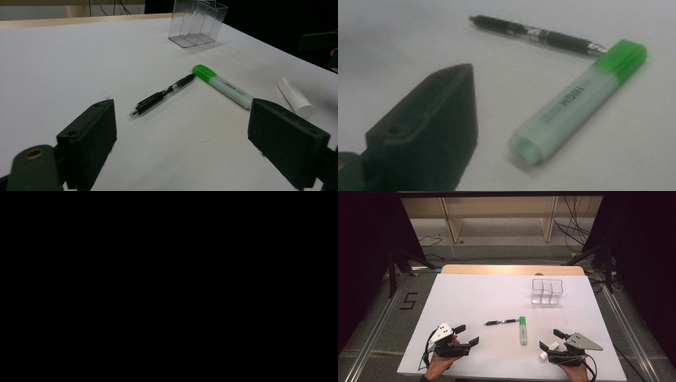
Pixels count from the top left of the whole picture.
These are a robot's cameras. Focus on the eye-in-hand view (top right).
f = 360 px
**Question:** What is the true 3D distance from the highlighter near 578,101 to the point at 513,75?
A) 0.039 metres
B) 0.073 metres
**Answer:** B) 0.073 metres

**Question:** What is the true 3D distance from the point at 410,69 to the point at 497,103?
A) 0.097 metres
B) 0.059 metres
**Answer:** A) 0.097 metres

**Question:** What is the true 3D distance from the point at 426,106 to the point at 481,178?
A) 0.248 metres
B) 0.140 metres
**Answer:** B) 0.140 metres

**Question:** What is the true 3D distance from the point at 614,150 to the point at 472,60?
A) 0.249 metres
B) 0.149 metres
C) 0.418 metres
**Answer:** B) 0.149 metres

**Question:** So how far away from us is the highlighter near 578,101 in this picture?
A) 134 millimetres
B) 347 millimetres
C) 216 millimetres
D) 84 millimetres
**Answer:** C) 216 millimetres

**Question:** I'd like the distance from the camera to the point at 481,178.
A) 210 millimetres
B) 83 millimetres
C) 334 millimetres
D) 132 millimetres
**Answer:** A) 210 millimetres

